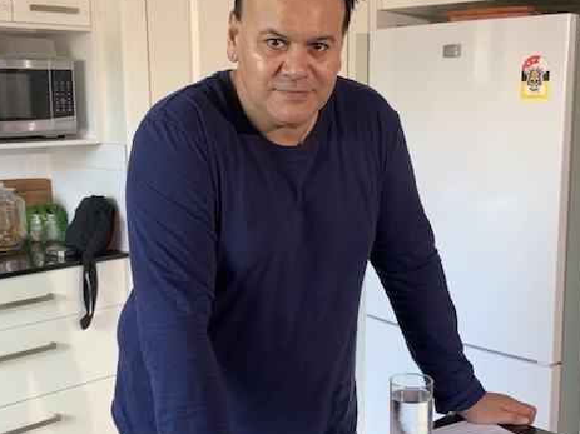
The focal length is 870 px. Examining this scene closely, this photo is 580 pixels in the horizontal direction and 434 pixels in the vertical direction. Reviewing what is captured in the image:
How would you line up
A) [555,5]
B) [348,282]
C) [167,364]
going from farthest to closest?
[555,5]
[348,282]
[167,364]

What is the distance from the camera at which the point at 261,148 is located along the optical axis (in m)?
1.24

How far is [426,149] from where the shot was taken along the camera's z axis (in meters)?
2.67

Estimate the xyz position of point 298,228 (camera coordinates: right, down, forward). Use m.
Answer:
(0.01, 0.02, 1.25)

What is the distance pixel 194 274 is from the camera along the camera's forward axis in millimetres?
1147

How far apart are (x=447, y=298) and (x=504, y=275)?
1.13m

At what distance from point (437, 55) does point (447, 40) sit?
0.06m

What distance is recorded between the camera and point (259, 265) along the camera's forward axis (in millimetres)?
1222

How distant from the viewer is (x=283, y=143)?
126cm

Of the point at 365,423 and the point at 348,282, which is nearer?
the point at 348,282

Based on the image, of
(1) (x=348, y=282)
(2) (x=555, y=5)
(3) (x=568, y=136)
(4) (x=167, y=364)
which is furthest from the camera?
(2) (x=555, y=5)

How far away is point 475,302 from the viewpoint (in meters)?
2.58

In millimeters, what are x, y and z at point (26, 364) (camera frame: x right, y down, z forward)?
(-858, 484, 2902)

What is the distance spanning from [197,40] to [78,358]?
1.16 metres

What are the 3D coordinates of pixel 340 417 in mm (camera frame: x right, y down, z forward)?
(79, 317, 1368)

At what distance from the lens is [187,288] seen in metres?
1.13

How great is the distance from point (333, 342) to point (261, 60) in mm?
434

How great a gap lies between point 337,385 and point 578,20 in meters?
1.43

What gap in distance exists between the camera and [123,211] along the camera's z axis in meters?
3.11

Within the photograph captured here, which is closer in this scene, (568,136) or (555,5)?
(568,136)

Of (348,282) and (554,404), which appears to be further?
(554,404)

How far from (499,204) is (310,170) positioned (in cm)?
135

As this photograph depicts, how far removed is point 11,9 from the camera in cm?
289
